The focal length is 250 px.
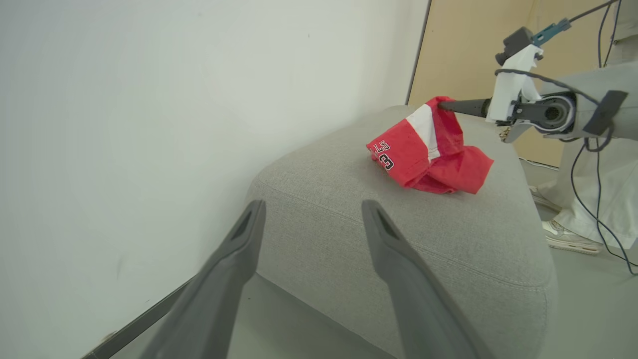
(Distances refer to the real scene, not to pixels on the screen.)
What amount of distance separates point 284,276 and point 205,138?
32.6 cm

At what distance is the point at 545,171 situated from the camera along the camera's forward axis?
1.489m

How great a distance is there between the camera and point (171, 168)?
1.521ft

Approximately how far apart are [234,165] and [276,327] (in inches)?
15.51

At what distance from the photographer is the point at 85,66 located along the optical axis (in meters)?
0.307

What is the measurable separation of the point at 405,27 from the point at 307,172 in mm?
1324

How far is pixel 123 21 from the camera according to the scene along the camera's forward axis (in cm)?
32.5

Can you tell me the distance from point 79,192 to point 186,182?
17.5 cm

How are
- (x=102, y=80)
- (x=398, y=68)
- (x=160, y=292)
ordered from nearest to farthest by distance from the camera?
(x=102, y=80) → (x=160, y=292) → (x=398, y=68)

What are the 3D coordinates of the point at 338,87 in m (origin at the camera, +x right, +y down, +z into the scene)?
(0.072, -0.326, 0.914)

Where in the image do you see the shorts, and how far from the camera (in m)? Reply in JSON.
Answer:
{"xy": [423, 160], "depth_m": 0.389}

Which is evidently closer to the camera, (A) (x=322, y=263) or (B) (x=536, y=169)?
(A) (x=322, y=263)

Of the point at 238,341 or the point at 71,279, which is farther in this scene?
the point at 238,341

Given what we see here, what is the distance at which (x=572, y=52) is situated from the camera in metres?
1.299

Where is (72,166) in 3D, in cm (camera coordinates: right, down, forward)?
(-35.4, -1.0, 33.0)

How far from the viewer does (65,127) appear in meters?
0.310

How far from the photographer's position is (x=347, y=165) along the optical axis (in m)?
0.501

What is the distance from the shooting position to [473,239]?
34.2cm
